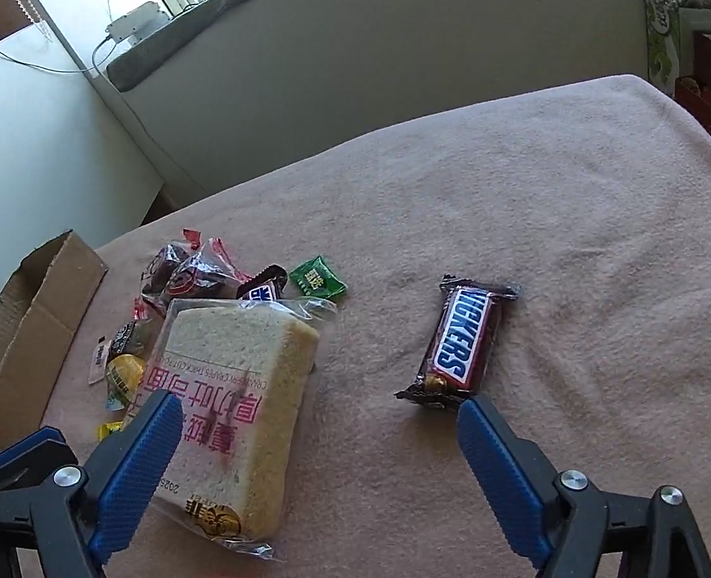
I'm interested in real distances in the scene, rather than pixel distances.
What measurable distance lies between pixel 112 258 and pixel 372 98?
0.54 m

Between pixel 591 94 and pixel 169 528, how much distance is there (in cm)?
43.8

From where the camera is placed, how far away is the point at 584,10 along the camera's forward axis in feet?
1.69

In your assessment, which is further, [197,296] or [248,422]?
[197,296]

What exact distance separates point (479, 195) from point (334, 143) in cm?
57.8

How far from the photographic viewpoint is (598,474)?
119mm

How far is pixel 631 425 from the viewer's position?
124 millimetres

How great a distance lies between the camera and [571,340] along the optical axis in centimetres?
15.9

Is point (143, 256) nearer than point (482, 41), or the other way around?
point (143, 256)

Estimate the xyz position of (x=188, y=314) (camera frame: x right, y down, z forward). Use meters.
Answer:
(-0.086, 0.013, 0.190)

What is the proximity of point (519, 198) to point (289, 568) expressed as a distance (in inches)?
9.30

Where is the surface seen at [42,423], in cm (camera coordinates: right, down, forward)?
(-27.5, 12.2, 25.1)

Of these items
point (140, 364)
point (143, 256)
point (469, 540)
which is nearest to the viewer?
point (469, 540)

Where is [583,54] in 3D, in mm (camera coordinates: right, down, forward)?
(474, -467, 586)

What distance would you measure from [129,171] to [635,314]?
88.2cm

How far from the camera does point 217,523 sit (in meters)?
0.13

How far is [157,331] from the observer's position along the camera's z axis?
10.71 inches

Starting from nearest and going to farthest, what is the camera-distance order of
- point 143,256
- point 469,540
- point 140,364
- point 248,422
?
point 469,540, point 248,422, point 140,364, point 143,256

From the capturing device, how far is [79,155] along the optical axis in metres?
0.58

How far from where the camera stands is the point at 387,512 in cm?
14.1

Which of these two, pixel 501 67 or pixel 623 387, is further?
pixel 501 67

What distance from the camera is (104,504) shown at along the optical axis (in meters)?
0.06

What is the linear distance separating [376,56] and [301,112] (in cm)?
18.1
